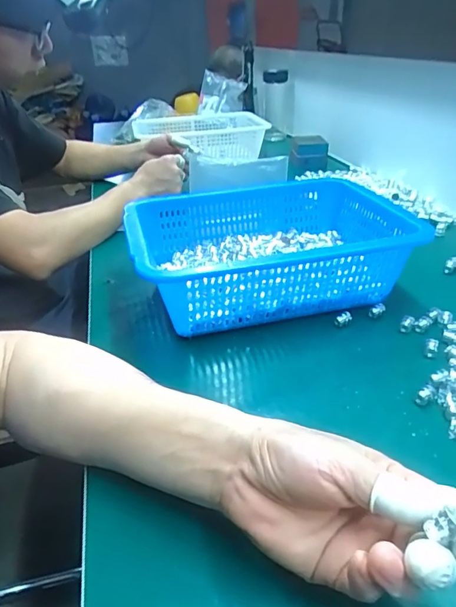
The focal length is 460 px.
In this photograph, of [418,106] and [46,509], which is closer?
[418,106]

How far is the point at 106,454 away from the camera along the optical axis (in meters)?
0.31

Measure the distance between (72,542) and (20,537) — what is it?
12.4 centimetres

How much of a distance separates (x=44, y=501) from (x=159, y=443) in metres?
1.07

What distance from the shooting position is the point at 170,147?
2.909ft

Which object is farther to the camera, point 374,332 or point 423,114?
point 423,114

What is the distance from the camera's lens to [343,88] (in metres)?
1.07

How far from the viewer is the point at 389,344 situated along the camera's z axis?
470 mm

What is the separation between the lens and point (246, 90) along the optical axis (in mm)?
1386

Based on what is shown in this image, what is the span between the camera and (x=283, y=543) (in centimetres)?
24.5

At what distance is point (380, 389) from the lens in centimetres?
42.5

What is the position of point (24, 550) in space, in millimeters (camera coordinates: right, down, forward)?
(-471, 572, 1067)

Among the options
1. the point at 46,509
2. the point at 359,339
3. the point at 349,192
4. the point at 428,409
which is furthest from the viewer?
the point at 46,509

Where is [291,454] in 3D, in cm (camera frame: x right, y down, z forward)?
(3.4, 7.9, 24.2)

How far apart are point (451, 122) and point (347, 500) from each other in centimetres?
81.4

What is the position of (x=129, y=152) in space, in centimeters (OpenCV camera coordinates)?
(-20.4, -31.3, 95.5)

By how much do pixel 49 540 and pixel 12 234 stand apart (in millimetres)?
815

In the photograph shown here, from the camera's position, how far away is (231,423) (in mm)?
279

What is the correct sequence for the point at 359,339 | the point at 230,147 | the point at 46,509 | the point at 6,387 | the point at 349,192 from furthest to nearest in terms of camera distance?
the point at 46,509 → the point at 230,147 → the point at 349,192 → the point at 359,339 → the point at 6,387

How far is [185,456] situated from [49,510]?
1.07 meters

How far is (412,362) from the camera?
0.44 meters

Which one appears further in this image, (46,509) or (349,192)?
(46,509)

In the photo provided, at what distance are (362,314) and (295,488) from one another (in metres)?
0.30
